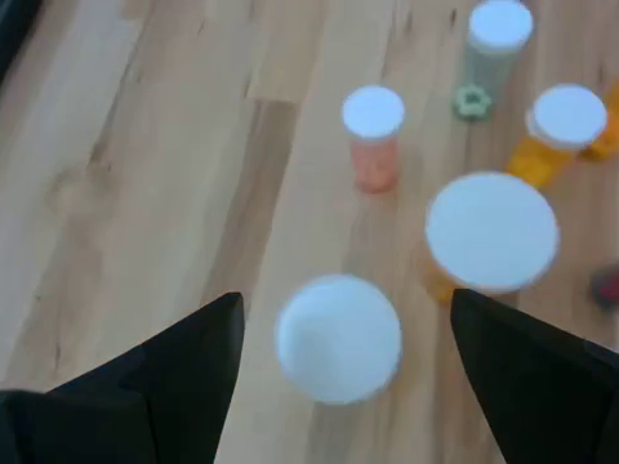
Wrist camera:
(1) If rows were numbered upward starting from the bottom edge, which of the bottle at x=568, y=114 or the white cap at x=490, y=217 would be in a higher-numbered row?
Solution: the bottle
(2) If the small cap at x=373, y=103 and the white cap at x=490, y=217 were packed into a tray keeping their left-to-right order from the photo, which end would the white cap at x=490, y=217 go in, right or left?
Solution: right
(3) To list the small cap at x=373, y=103 after the bottle at x=568, y=114 when naming things across the image from one edge to the other, which edge, right or left, do you begin at?
Solution: right
(4) To drag the bottle at x=568, y=114 toward the middle of the image, which side of it do you hold, left or right?
Solution: left
